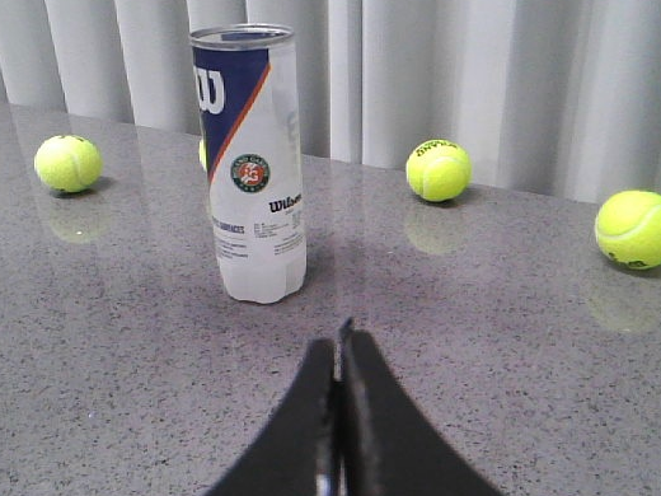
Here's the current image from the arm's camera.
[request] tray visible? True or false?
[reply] false
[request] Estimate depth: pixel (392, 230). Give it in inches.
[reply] approximately 24.6 inches
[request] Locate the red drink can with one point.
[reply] No red drink can in view, so I can't say.
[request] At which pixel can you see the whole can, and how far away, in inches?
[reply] (252, 162), 17.4 inches
